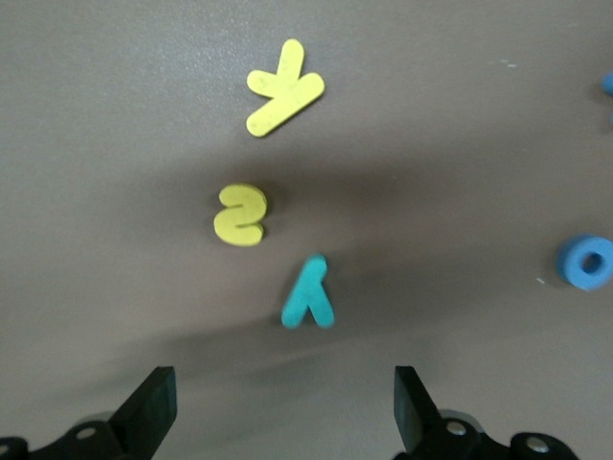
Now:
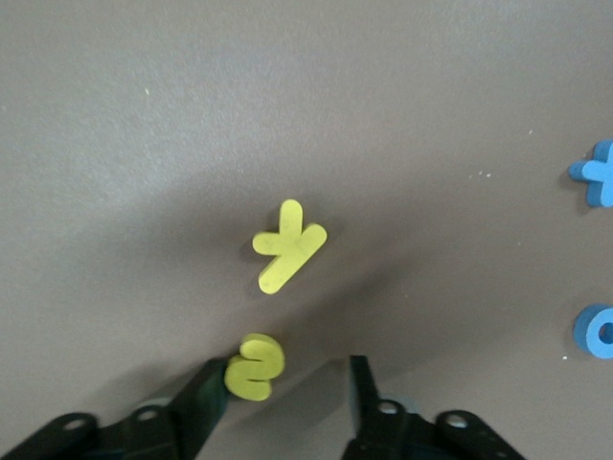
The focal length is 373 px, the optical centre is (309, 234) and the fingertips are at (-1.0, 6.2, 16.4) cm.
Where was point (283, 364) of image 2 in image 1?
[265, 204]
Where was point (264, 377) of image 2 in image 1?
[250, 219]
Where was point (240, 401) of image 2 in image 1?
[230, 247]
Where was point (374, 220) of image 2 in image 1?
[378, 86]
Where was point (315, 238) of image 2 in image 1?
[311, 87]
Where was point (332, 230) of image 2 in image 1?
[332, 85]
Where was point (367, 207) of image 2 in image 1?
[373, 69]
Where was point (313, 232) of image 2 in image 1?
[311, 80]
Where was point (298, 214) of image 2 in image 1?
[298, 56]
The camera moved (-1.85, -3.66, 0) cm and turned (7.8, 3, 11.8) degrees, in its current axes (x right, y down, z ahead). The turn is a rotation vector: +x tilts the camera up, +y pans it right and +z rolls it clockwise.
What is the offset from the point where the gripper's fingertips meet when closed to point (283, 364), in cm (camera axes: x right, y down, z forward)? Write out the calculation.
Same point in image 1: (265, 204)
Lens distortion: small
Corrected for the turn = (265, 204) rotated by (-7.8, -3, -11.8) degrees = (245, 266)
Parallax in y = 266 - 364 = -98 px
Pixels from centre = 266 - 234 = 32 px
Depth = (focal length * move down - pixels from centre * move ahead) / parallax = (373 * (-3.66) - 32 * 0) / (-98) = (-1365.18 - 0) / (-98) = -1365.18 / (-98) = 13.9 cm
Right of the camera = (x - centre x) * depth / focal length = (283 - 309) * 13.9 / 373 = -1.0 cm
Down from the camera = (y - centre y) * depth / focal length = (364 - 234) * 13.9 / 373 = 4.8 cm
From the fingertips = (right, down, depth) - fingertips = (-1.0, 4.8, 13.9) - (-1.0, 6.2, 16.4) = (0.0, -1.4, -2.5) cm
Between the fingers? maybe
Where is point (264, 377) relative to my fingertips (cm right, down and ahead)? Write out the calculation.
Same point in image 1: (250, 219)
Lens distortion: small
Corrected for the turn = (250, 219) rotated by (-7.8, -3, -11.8) degrees = (233, 284)
Parallax in y = 284 - 377 = -93 px
Pixels from centre = 284 - 234 = 50 px
Depth = (focal length * move down - pixels from centre * move ahead) / parallax = (373 * (-3.66) - 50 * 0) / (-93) = (-1365.18 - 0) / (-93) = -1365.18 / (-93) = 14.7 cm
Right of the camera = (x - centre x) * depth / focal length = (264 - 309) * 14.7 / 373 = -1.8 cm
Down from the camera = (y - centre y) * depth / focal length = (377 - 234) * 14.7 / 373 = 5.6 cm
From the fingertips = (right, down, depth) - fingertips = (-1.8, 5.6, 14.7) - (-1.0, 6.2, 16.4) = (-0.8, -0.6, -1.7) cm
Between the fingers? yes
